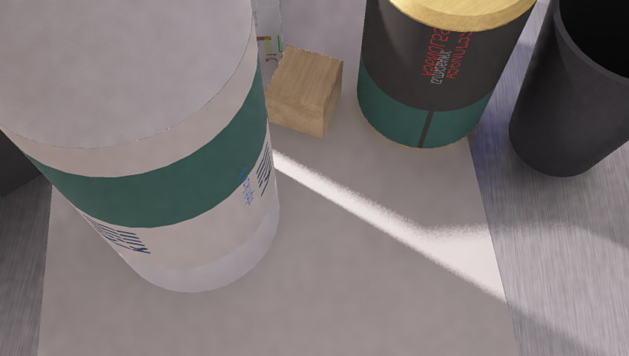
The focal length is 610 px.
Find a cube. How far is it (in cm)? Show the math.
Pixel: (304, 90)
Endpoints: (291, 128), (315, 53)
Apparent size = sqrt((315 - 291)**2 + (128 - 53)**2) = 79 px
Real size ~ 4.4 cm
Depth = focal length * real size / apparent size = 610 * 4.4 / 79 = 34.0 cm
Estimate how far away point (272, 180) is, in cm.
27.6
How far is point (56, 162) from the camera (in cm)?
17.7
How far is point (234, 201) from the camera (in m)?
0.234
